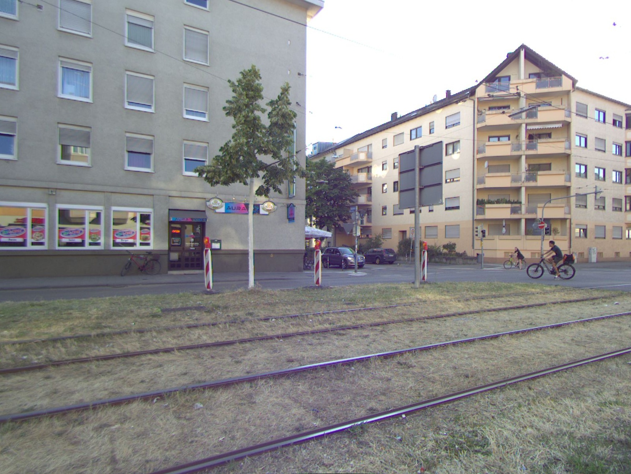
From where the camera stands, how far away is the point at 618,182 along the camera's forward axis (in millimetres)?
39096

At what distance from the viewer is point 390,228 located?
157 ft

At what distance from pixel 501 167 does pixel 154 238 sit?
105 feet

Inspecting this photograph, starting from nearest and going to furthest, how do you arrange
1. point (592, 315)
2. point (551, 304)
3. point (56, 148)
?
point (592, 315) < point (551, 304) < point (56, 148)

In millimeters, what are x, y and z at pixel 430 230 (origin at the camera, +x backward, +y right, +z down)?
(-42141, 12639, -656)

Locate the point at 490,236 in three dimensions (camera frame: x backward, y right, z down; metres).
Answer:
(-35.08, 16.26, -0.08)

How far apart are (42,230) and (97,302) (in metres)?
11.2

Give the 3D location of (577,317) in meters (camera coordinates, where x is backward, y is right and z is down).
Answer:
(-6.97, 4.89, 1.45)

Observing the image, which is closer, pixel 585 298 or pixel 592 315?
pixel 592 315

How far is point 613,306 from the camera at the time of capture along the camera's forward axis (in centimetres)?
839

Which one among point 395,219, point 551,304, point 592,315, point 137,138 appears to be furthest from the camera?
point 395,219

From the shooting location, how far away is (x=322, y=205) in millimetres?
46728

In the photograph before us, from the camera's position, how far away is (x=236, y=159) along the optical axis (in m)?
9.98

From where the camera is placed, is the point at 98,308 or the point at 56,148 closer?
the point at 98,308

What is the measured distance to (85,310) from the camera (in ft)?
24.3

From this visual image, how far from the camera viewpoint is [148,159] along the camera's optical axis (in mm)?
18787

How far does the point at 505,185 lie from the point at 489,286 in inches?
1123

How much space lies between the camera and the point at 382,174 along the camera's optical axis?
4949 cm

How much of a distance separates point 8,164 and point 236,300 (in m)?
13.5

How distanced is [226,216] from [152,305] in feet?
41.6

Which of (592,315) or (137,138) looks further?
(137,138)

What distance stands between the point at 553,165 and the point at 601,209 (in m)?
7.72

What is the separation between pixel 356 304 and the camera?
336 inches
